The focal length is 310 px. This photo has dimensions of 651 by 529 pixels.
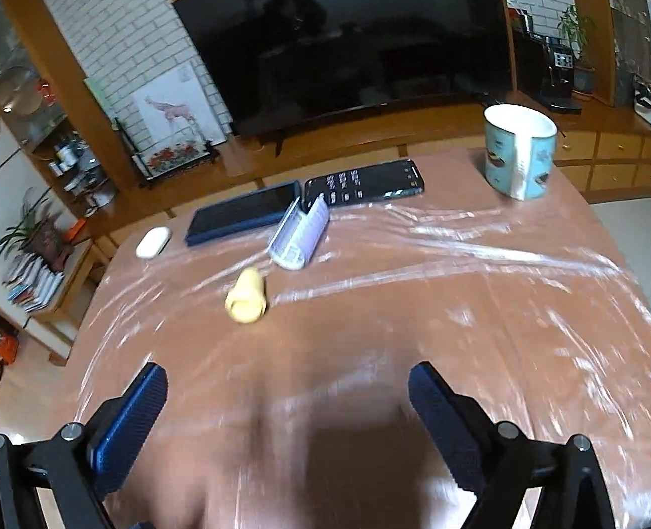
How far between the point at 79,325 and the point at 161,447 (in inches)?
61.69

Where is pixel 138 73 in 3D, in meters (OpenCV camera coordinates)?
(-0.950, -1.050, 1.190)

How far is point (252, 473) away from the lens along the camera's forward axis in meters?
0.181

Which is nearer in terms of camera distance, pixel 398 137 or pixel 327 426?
pixel 327 426

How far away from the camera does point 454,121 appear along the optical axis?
102.6 centimetres

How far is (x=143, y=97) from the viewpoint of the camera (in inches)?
50.44

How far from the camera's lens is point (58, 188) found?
1351mm

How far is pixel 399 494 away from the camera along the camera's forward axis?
0.152 metres

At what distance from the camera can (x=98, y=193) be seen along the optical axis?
1.471 meters

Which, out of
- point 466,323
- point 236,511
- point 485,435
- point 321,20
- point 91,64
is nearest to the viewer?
point 485,435

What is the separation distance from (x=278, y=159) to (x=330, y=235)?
3.017 feet

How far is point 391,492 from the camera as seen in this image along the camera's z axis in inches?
6.07

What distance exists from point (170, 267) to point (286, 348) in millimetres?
215

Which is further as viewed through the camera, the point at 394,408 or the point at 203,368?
the point at 203,368

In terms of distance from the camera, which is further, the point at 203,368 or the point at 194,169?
the point at 194,169

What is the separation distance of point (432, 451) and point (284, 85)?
47.48 inches

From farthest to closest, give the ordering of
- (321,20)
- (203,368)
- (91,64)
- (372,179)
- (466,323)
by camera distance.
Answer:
(91,64) > (321,20) > (372,179) > (203,368) > (466,323)

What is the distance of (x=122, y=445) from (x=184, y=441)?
18.2cm

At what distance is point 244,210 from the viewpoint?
37.2 cm

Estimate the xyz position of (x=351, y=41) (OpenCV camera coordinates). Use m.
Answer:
(0.119, -0.818, 0.917)

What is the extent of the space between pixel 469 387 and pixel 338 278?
150mm

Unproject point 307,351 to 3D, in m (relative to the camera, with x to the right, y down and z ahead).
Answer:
(-0.014, 0.070, 0.241)

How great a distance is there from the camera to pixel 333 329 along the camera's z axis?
0.815 feet
